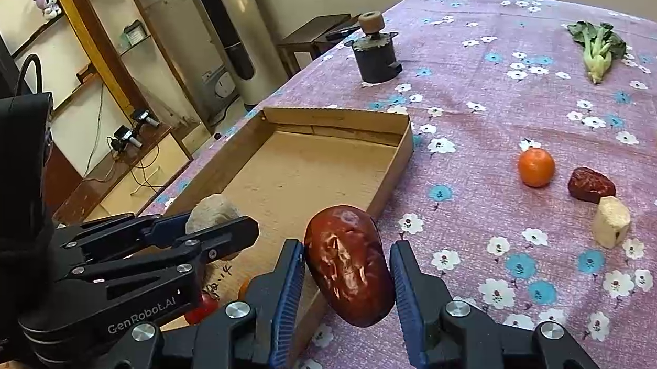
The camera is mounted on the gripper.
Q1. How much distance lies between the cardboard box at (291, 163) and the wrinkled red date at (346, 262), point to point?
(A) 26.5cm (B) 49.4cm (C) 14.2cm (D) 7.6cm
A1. (A) 26.5cm

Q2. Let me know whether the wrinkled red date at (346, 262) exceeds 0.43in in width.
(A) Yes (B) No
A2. (A) Yes

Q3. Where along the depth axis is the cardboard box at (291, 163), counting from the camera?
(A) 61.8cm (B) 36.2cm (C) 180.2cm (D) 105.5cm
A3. (B) 36.2cm

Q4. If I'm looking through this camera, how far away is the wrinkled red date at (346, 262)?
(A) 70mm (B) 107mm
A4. (B) 107mm

